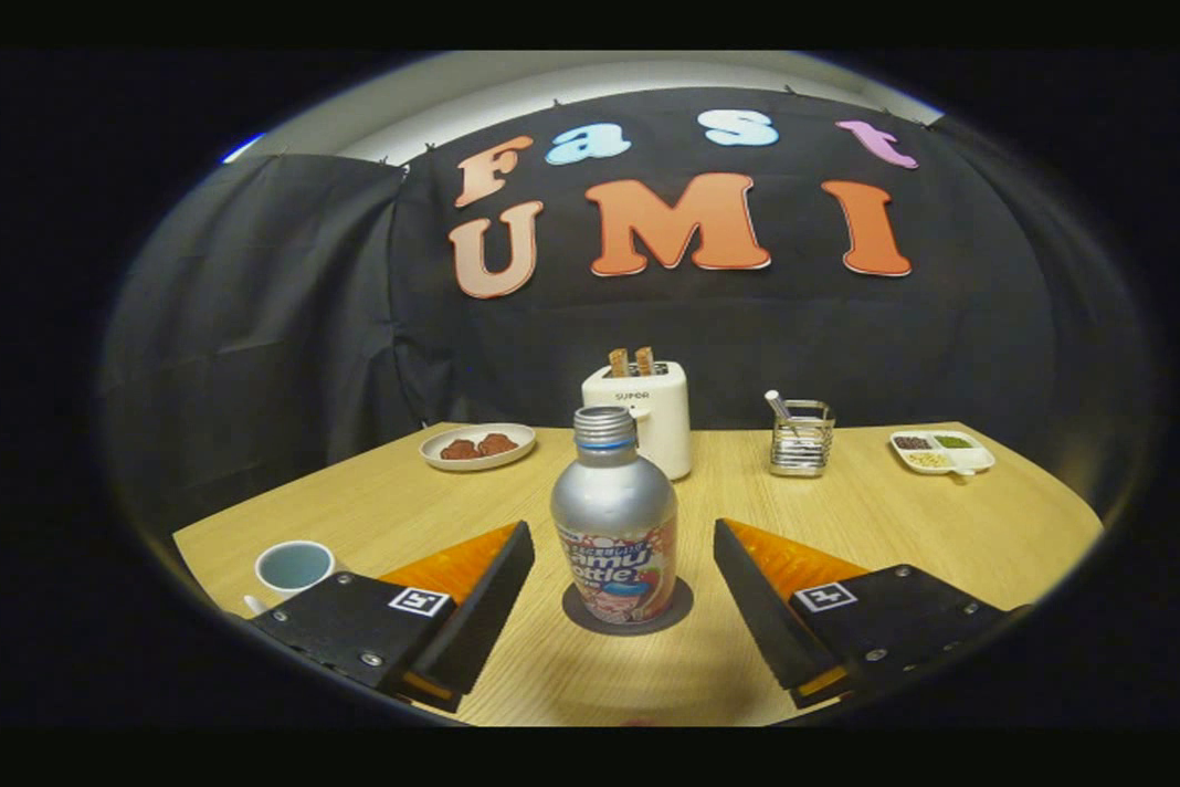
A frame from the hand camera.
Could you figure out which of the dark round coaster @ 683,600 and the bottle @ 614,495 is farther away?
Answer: I think the dark round coaster.
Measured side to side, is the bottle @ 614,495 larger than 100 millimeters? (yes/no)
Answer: No.
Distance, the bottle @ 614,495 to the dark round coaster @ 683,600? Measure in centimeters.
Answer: 13.9 centimeters or so.
